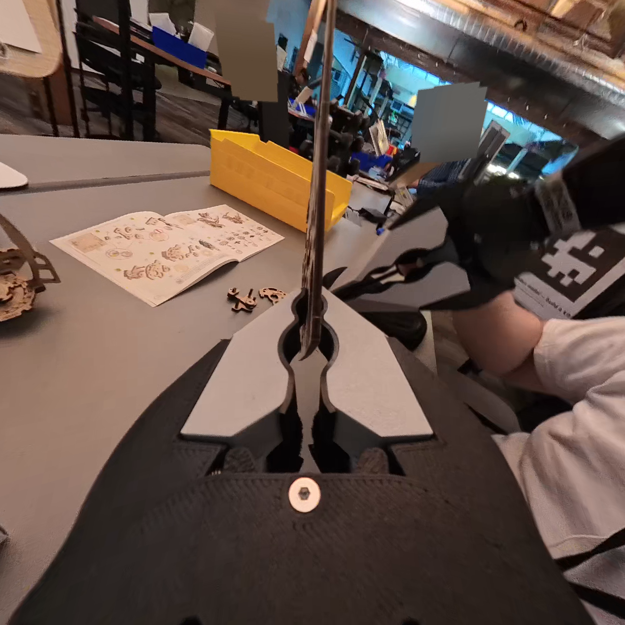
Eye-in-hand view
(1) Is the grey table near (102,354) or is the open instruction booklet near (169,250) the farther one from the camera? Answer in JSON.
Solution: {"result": "open instruction booklet"}
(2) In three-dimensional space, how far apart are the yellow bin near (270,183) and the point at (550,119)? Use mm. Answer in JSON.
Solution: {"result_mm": 6940}
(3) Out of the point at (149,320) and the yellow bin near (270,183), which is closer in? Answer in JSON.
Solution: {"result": "point at (149,320)"}
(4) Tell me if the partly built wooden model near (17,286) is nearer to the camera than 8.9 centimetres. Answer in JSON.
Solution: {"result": false}
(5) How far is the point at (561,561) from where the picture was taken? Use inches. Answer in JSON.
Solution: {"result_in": 8.6}
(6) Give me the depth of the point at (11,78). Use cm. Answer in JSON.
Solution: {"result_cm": 260.1}
